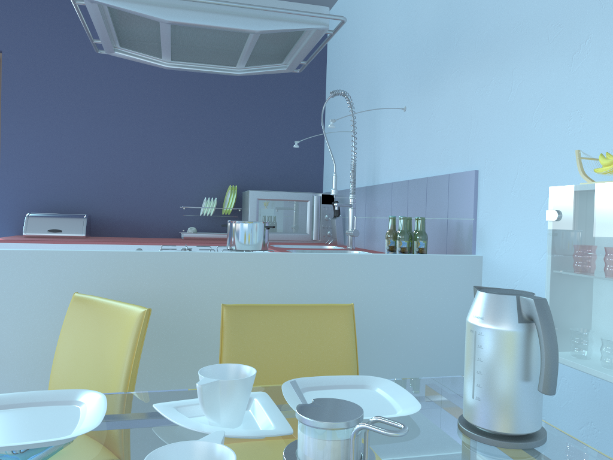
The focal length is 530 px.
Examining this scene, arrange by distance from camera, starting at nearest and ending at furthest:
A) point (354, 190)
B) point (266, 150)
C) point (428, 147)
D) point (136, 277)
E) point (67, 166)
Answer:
point (136, 277), point (428, 147), point (354, 190), point (67, 166), point (266, 150)

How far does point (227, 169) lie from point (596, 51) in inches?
111

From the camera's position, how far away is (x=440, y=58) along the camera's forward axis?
232 centimetres

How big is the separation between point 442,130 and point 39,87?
109 inches

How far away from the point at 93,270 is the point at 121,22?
2.93ft

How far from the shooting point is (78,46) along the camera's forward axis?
3642 mm

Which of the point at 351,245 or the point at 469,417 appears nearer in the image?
the point at 469,417

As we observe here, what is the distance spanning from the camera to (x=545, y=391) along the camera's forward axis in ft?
2.46

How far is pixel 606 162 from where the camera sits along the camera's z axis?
1.29m

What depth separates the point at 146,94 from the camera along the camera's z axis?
3.76 meters

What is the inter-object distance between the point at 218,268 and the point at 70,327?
50 centimetres

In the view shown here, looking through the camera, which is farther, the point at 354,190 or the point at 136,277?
the point at 354,190

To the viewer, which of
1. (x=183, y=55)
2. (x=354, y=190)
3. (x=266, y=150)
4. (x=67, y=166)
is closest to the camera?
(x=183, y=55)

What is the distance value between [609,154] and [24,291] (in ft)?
5.49

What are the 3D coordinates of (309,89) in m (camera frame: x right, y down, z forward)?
(0.03, -1.07, 4.05)

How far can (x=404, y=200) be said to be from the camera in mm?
2614

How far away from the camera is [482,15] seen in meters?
2.01

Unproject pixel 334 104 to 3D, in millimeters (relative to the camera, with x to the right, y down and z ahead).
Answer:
(206, -908, 3844)

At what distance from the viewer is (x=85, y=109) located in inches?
144

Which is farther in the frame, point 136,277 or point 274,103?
point 274,103

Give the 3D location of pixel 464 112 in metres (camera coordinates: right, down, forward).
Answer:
(0.63, -0.47, 2.12)

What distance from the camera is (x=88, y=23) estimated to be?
3656 millimetres

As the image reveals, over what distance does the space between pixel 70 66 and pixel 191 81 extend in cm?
81
